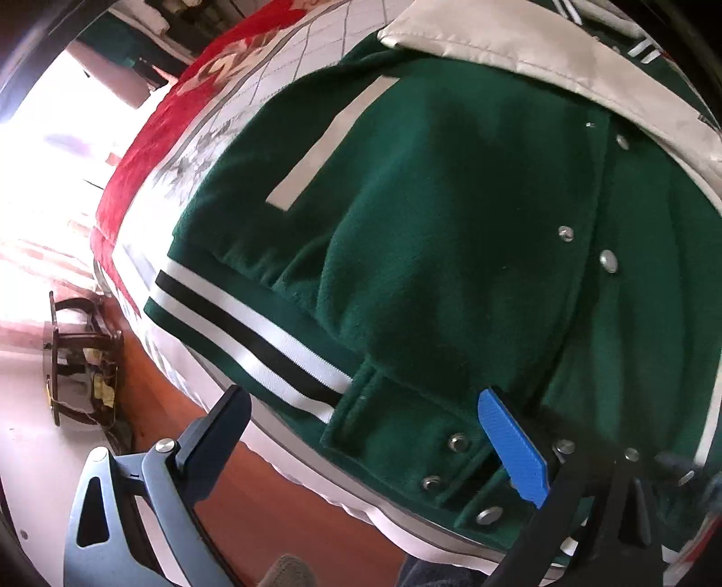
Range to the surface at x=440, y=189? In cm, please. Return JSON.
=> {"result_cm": 12.7}
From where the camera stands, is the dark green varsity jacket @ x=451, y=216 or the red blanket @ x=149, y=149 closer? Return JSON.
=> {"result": "dark green varsity jacket"}
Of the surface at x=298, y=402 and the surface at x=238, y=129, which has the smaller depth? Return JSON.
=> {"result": "surface at x=298, y=402"}
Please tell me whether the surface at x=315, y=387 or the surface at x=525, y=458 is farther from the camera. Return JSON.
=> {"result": "surface at x=315, y=387"}
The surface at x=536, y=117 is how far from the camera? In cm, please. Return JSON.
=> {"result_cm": 13.1}
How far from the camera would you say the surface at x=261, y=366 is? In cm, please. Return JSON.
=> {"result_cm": 14.3}
